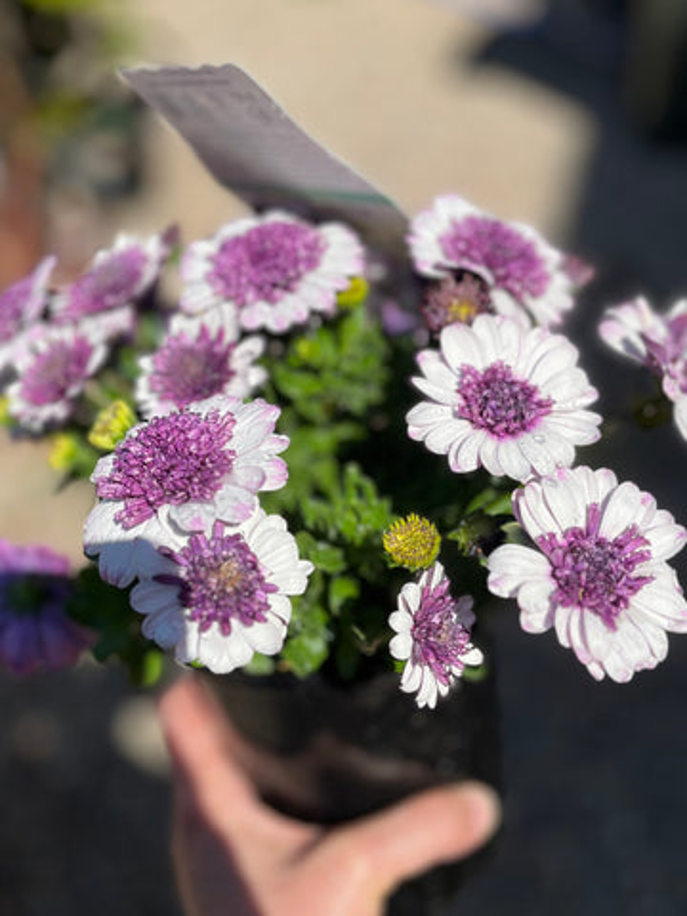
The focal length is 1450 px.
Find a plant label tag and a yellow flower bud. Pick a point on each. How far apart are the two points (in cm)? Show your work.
Plant label tag: pixel (268, 151), depth ≈ 39.6 cm
Yellow flower bud: pixel (413, 542), depth ≈ 33.8 cm
Offset across the image ≈ 11.0 cm
Depth offset = 39.6 - 33.8 = 5.8 cm
Distance = √(offset across the image² + depth offset²) = √(11.0² + 5.8²) = 12.4 cm
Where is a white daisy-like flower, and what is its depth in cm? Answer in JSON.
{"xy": [182, 479], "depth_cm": 33.2}
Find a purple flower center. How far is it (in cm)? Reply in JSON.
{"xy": [168, 464], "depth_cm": 33.1}
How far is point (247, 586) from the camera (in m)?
0.331
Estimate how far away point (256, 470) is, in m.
0.331
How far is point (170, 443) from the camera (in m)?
0.335
